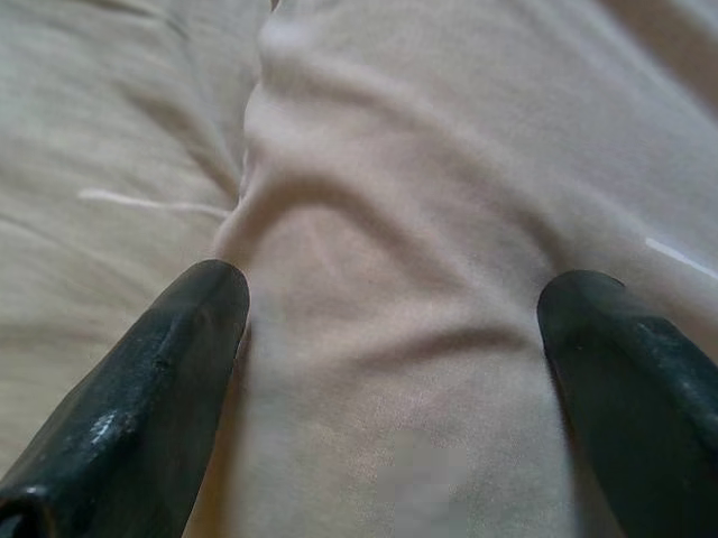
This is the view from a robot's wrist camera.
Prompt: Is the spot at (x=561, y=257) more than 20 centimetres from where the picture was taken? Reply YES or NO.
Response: NO

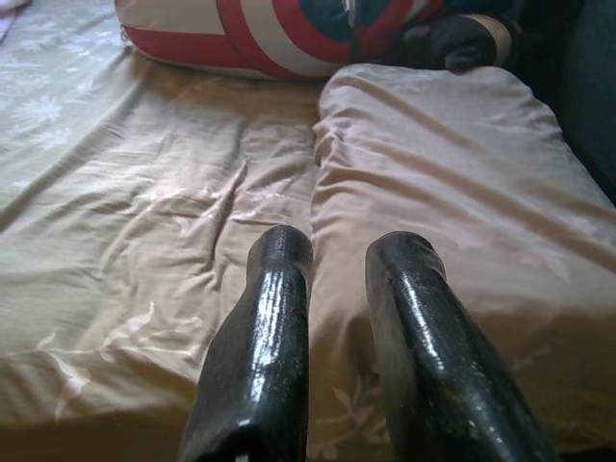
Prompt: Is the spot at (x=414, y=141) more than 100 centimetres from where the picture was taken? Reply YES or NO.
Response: NO

